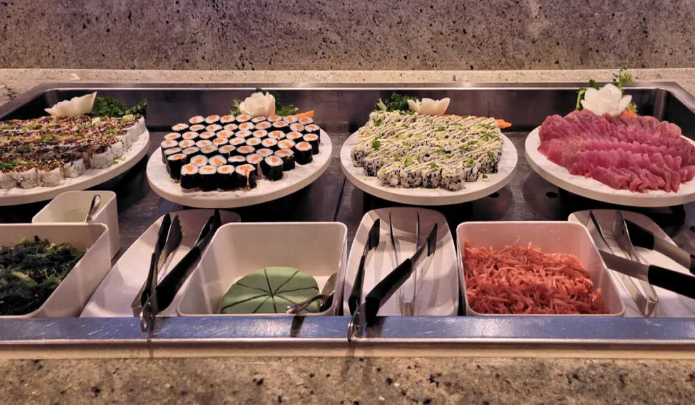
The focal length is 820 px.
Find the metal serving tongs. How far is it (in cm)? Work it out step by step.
Location: (389, 287)
Edge pixels: (347, 340), (436, 225)
Size in the image = √((436 - 347)² + (340 - 225)²) = 145 px
Actual size ≈ 17.5 cm
Distance from the camera = focal length × actual size / size in the image = 820 × 17.5 / 145 = 99.0 cm
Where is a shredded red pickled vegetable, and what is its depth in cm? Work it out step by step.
Location: (528, 282)
Edge pixels: (464, 272), (600, 293)
Size in the image = √((600 - 464)² + (293 - 272)²) = 138 px
Actual size ≈ 18.8 cm
Distance from the camera = focal length × actual size / size in the image = 820 × 18.8 / 138 = 111.7 cm
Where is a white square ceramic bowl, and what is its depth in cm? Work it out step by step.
Location: (265, 253)
Edge pixels: (184, 290), (345, 239)
Size in the image = √((345 - 184)² + (290 - 239)²) = 169 px
Actual size ≈ 25.0 cm
Distance from the camera = focal length × actual size / size in the image = 820 × 25.0 / 169 = 121.3 cm
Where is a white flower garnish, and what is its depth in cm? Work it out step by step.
Location: (605, 100)
Edge pixels: (581, 100), (630, 100)
Size in the image = 630 - 581 = 49 px
Actual size ≈ 9.2 cm
Distance from the camera = focal length × actual size / size in the image = 820 × 9.2 / 49 = 154.0 cm
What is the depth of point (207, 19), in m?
1.95
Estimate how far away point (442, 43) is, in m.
1.95
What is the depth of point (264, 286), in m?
1.15
